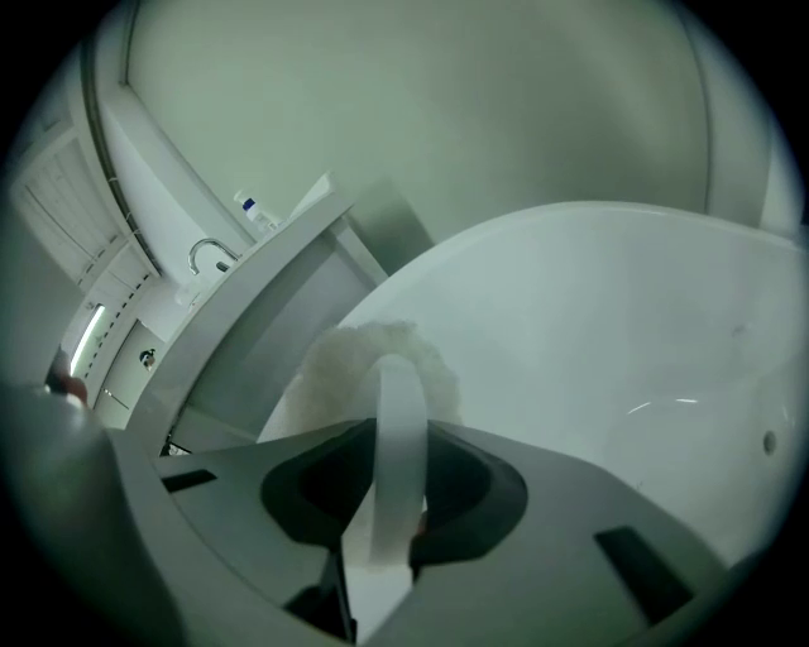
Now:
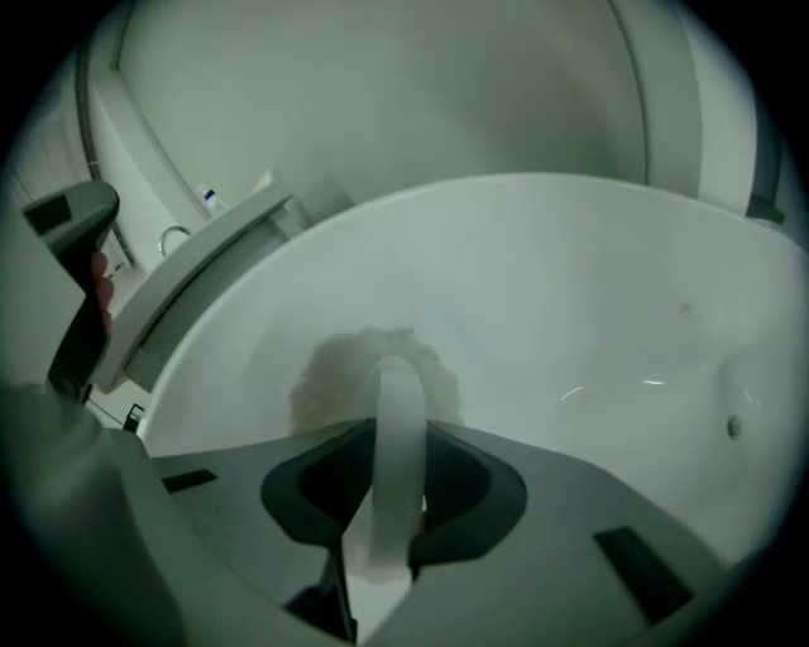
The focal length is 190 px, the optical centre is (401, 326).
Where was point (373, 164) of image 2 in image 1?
[441, 168]
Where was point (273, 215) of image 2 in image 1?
[332, 228]
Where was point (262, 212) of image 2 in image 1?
[322, 230]
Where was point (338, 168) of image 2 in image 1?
[397, 172]
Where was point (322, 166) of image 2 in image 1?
[378, 168]
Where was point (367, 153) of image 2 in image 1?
[433, 155]
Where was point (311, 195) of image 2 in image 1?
[363, 201]
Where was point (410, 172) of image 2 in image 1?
[484, 178]
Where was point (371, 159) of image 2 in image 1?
[438, 163]
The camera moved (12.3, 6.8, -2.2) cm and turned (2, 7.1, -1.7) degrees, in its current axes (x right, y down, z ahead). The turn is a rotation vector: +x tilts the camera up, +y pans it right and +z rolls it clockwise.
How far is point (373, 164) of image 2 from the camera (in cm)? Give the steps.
Same point in image 1: (441, 168)
Lens distortion: too large to triangulate
Depth ≈ 38.9 cm
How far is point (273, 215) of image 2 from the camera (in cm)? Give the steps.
Same point in image 1: (332, 228)
Lens distortion: too large to triangulate
Depth ≈ 34.3 cm
